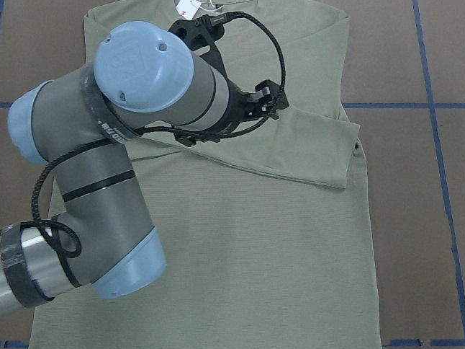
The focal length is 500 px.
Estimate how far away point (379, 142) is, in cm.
87.9
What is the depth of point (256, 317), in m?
0.767
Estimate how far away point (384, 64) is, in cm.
93.4
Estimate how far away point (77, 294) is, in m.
0.781
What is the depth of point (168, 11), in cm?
96.2
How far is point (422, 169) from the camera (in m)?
0.858
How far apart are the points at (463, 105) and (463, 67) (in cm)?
8.1
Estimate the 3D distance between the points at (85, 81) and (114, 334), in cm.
44.7
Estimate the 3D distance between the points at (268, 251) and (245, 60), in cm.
35.3
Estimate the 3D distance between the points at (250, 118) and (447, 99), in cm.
45.5
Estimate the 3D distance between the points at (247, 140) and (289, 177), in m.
0.094
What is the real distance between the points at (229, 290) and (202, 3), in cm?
54.3
